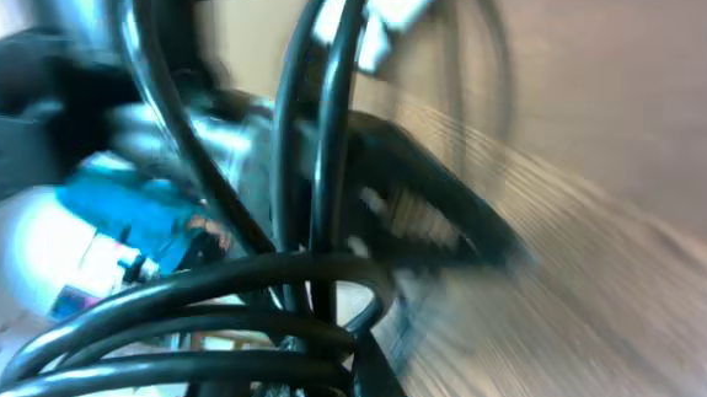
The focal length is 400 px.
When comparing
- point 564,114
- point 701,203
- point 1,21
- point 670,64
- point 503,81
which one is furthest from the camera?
point 503,81

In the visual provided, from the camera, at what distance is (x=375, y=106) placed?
713 millimetres

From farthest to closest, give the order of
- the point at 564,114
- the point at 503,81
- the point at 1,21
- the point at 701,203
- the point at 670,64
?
the point at 503,81
the point at 564,114
the point at 670,64
the point at 701,203
the point at 1,21

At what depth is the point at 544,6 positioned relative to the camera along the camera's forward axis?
43.2 cm

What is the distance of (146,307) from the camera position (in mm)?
74

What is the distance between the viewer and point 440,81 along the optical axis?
552mm

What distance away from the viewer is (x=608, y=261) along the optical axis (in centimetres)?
26.2

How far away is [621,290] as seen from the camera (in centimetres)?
24.8

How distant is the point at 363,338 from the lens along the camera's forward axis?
0.278ft

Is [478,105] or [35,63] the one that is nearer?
[35,63]

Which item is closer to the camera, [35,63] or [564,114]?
[35,63]

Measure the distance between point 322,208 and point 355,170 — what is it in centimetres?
7.0

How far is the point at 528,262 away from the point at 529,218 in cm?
3.9

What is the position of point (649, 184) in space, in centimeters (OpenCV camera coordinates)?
(19.2, -0.9, 26.0)

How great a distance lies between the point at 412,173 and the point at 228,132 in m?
0.080

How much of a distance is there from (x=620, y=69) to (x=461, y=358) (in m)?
0.262

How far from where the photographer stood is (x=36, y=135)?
0.171m

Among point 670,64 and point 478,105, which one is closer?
point 670,64

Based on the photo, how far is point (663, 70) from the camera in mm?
287

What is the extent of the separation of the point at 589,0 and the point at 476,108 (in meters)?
0.141

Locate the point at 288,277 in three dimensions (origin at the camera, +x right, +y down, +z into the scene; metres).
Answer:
(-0.014, 0.016, 0.083)

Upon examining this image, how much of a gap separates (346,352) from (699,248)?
239mm

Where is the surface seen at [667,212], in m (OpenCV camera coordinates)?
(0.191, 0.008, 0.245)
